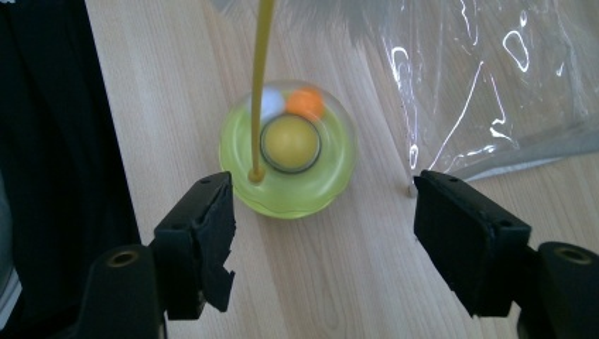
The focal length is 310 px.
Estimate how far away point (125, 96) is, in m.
0.226
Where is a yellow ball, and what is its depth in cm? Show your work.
Location: (290, 134)
Opposite edges: (262, 143), (319, 143)
Apparent span = 319 − 262 = 57 px
Physical span ≈ 3.4 cm
Depth = focal length × physical span ÷ apparent span = 310 × 3.4 ÷ 57 = 18.5 cm
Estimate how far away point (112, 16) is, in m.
0.233
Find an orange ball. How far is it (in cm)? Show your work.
Location: (304, 105)
Opposite edges: (290, 95), (324, 109)
Apparent span = √((324 − 290)² + (109 − 95)²) = 37 px
Physical span ≈ 2.3 cm
Depth = focal length × physical span ÷ apparent span = 310 × 2.3 ÷ 37 = 19.3 cm
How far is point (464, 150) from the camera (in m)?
0.263
